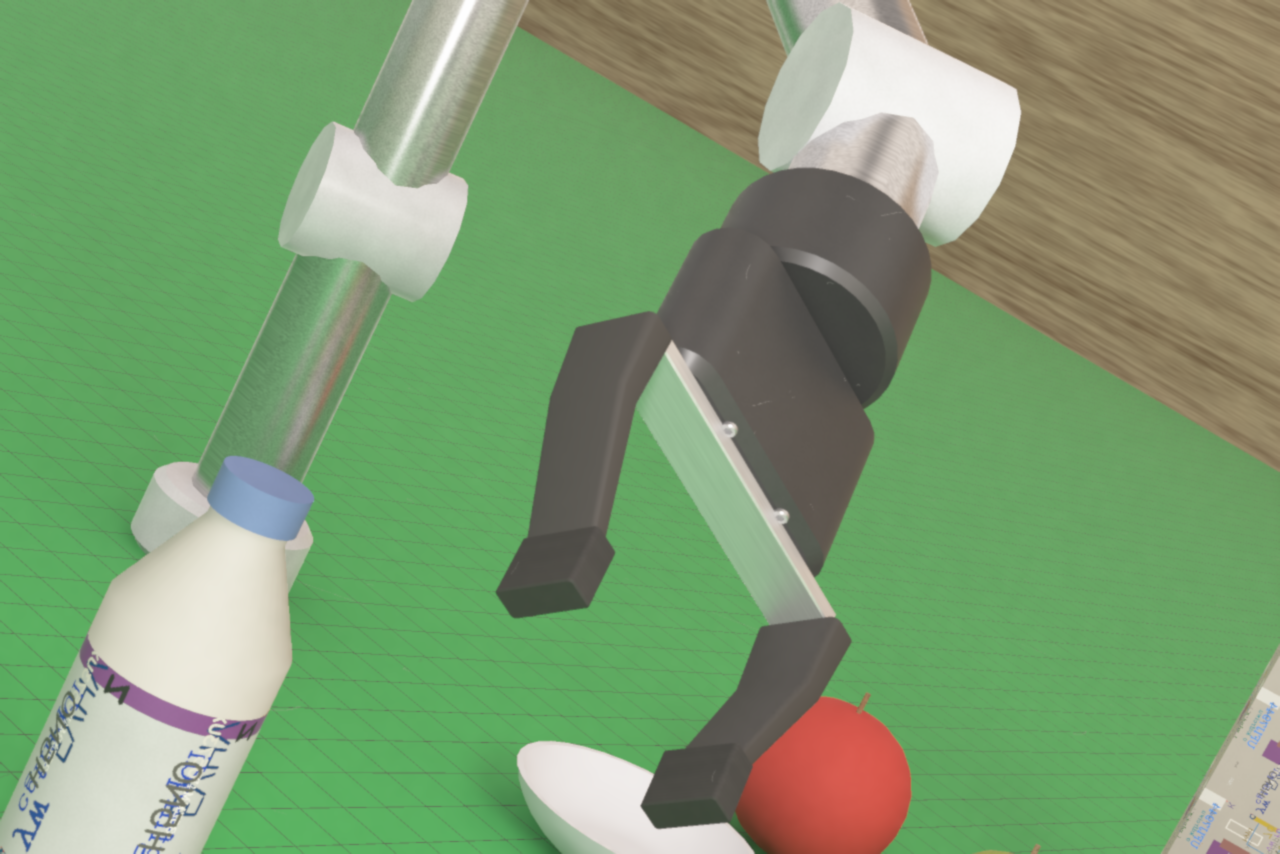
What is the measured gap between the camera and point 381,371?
5.810ft

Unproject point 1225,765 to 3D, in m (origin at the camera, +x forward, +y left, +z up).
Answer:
(1.166, -0.254, -0.147)

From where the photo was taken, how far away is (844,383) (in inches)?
32.36

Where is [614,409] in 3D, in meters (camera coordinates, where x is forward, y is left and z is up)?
(0.720, 0.007, 0.005)

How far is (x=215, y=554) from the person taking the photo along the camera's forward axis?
81.2cm

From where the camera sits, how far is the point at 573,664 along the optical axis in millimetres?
1375

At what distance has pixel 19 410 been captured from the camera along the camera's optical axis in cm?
133.8

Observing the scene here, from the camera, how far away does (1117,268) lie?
380.6 centimetres

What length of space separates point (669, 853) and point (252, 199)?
3.448 ft

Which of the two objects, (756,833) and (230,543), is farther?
(756,833)

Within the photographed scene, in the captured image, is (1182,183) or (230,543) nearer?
(230,543)

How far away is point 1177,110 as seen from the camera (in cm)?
377.8

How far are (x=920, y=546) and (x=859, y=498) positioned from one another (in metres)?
0.083

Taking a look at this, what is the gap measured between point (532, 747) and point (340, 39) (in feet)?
7.271

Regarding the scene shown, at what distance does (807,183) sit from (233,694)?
235mm

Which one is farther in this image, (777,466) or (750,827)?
(750,827)

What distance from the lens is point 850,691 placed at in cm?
157.5
